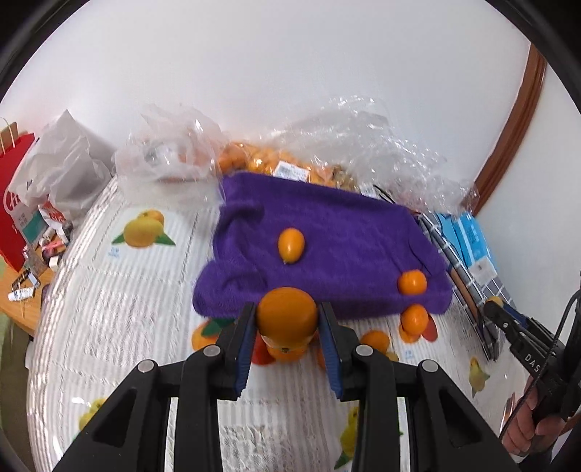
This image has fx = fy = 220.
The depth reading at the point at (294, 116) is 0.391m.
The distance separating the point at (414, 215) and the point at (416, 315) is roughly 0.258m.
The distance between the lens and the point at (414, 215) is 0.415m.
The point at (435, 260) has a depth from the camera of 0.316m.
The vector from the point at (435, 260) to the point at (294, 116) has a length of 0.379m.
